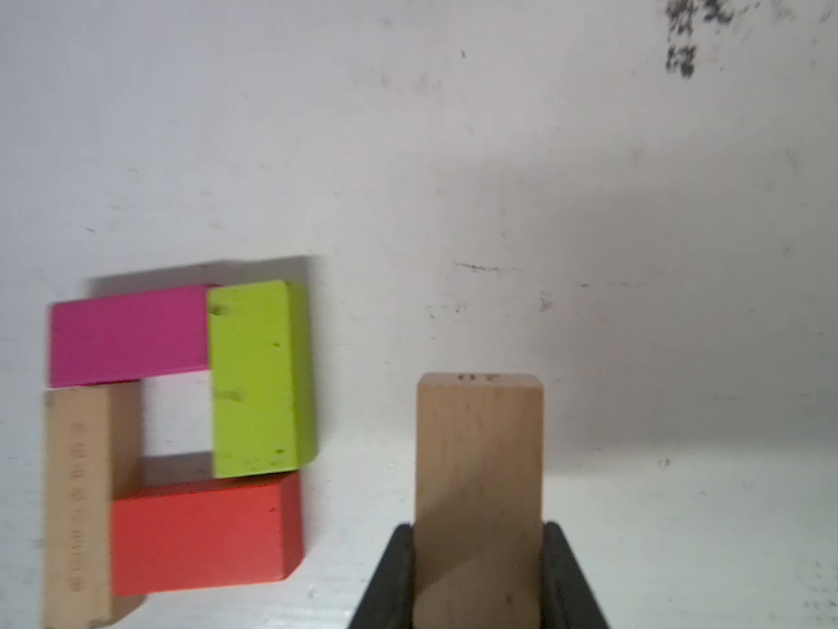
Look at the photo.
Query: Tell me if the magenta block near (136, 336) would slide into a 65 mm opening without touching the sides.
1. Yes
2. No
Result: 1
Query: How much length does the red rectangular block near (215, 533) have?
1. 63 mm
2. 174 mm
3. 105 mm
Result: 1
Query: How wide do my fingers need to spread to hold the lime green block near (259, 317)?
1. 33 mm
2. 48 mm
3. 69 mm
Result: 1
